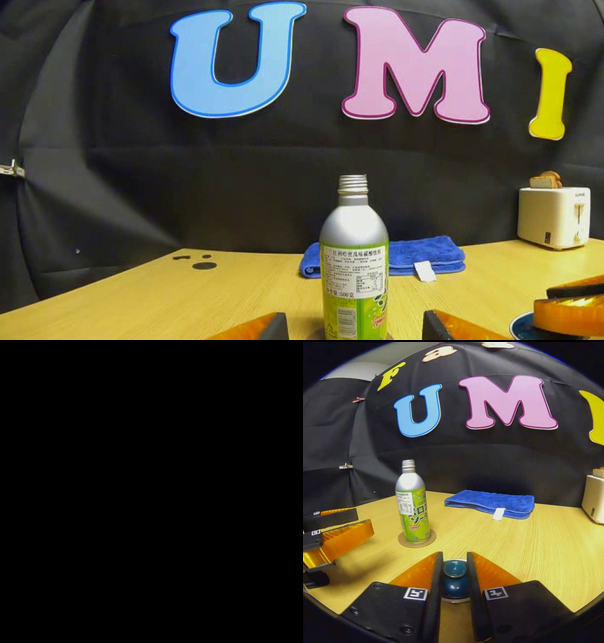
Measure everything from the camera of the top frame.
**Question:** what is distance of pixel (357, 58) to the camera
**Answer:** 0.585 m

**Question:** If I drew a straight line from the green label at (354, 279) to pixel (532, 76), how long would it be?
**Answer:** 0.770 m

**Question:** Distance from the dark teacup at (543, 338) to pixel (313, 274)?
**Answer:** 0.389 m

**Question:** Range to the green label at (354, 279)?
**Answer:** 0.208 m

